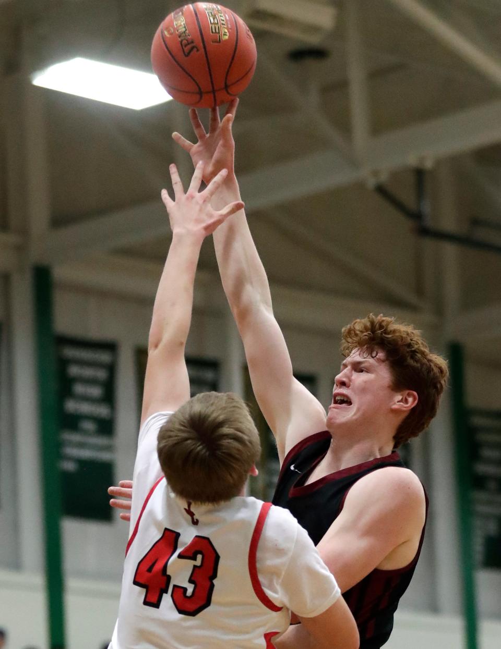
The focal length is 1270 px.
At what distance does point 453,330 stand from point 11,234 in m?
5.94

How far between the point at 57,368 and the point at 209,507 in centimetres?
972

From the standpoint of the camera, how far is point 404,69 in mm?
13891

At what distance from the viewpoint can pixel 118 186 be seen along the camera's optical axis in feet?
42.7

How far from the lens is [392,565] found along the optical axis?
3350 millimetres

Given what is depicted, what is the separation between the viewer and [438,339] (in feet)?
51.4

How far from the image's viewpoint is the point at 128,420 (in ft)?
41.6

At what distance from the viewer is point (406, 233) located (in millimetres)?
15641

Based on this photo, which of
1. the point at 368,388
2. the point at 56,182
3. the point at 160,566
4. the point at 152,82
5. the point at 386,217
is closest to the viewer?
the point at 160,566

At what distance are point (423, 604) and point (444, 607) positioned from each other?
9.8 inches

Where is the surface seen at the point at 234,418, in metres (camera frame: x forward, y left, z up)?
(2.75, 0.04, -0.20)

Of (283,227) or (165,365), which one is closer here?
(165,365)

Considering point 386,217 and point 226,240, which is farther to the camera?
point 386,217

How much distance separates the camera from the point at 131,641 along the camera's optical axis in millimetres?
2807

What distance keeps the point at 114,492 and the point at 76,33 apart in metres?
7.59

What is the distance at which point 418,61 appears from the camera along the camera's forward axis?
38.3 ft

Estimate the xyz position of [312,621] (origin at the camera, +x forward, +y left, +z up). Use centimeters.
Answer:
(282, -14, -66)

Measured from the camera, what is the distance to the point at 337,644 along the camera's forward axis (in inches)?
113

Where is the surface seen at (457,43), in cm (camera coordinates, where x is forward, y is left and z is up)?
(991, -161, 219)

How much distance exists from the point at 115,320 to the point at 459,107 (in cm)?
449

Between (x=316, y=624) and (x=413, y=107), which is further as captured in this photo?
(x=413, y=107)

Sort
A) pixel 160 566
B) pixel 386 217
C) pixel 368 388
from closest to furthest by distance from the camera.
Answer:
pixel 160 566
pixel 368 388
pixel 386 217

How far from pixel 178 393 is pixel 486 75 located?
7.72m
